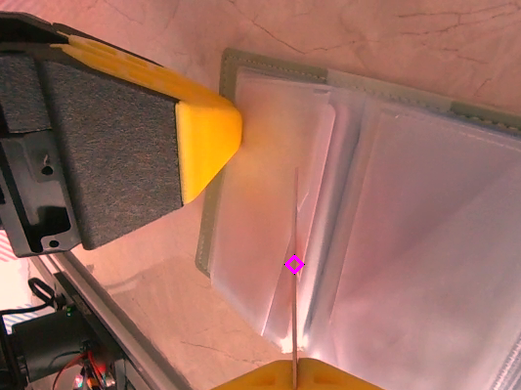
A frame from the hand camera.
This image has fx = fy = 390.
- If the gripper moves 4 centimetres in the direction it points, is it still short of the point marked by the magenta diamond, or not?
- Yes
